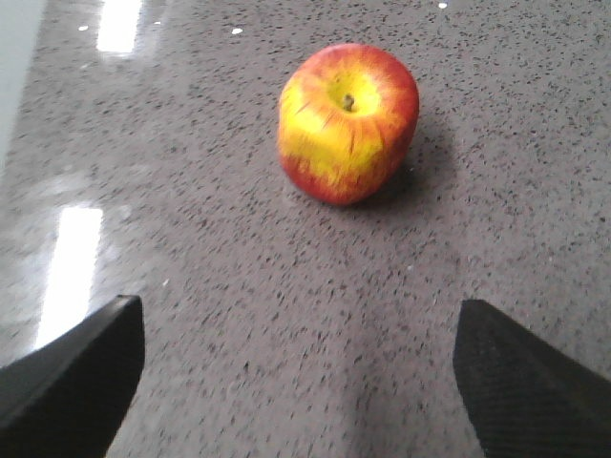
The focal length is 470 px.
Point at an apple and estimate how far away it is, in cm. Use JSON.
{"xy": [348, 122], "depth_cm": 19.6}
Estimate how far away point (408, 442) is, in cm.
22.4
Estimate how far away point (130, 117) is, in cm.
28.5
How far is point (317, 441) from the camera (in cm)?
22.5
